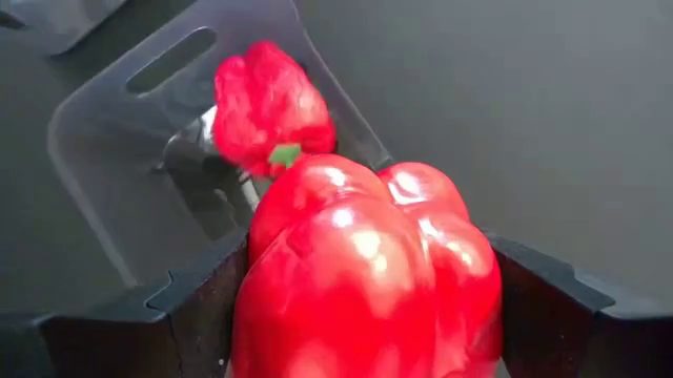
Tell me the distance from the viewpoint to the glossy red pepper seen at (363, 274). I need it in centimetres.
Close to 6.7 cm.
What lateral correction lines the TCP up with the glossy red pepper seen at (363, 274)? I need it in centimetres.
Maybe 0.5 cm left.
